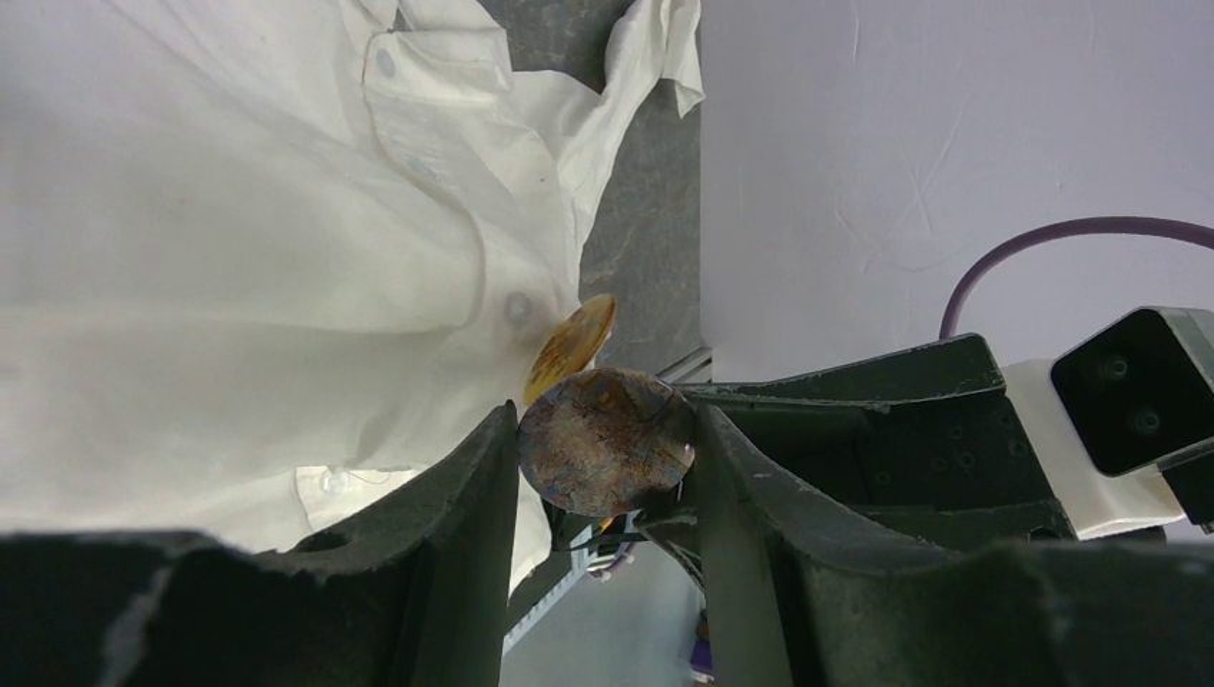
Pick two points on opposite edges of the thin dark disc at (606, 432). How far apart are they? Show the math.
Actual size ≈ 3.7 cm
Edge pixels: (606, 369), (606, 515)
Size in the image = 515 − 369 = 146 px
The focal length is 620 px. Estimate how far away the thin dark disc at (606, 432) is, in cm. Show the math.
Depth = focal length × actual size ÷ size in the image = 620 × 3.7 ÷ 146 = 15.7 cm
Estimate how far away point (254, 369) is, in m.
0.186
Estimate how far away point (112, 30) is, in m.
0.127
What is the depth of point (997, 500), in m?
0.188
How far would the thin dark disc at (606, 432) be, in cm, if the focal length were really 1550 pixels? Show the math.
Depth = focal length × actual size ÷ size in the image = 1550 × 3.7 ÷ 146 = 39.3 cm
